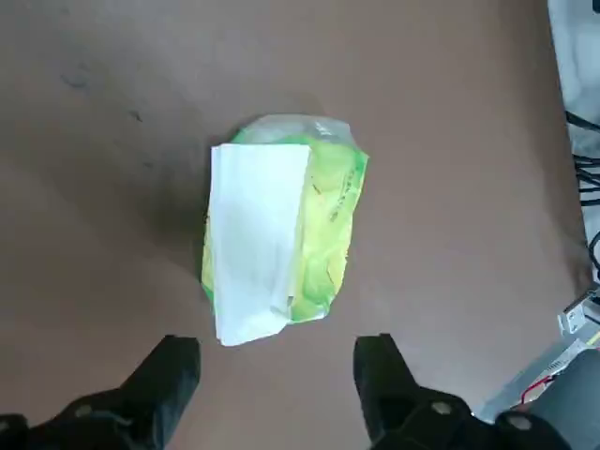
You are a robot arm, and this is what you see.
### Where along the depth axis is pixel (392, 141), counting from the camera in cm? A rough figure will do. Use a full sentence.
Measured from the camera, pixel (392, 141) is 30 centimeters away.

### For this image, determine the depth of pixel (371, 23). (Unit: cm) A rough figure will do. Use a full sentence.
Pixel (371, 23) sits 25 centimeters from the camera.

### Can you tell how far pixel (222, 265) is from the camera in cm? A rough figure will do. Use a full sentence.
Pixel (222, 265) appears at a camera distance of 24 centimeters.

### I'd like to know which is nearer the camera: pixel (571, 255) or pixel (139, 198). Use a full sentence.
Of pixel (571, 255) and pixel (139, 198), the lower depth value goes to pixel (139, 198).

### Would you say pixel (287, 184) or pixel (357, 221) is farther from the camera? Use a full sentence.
Comparing pixel (357, 221) and pixel (287, 184), the more distant object is pixel (357, 221).

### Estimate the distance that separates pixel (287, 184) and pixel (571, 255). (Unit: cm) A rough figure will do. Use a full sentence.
Pixel (287, 184) and pixel (571, 255) are 42 centimeters apart.

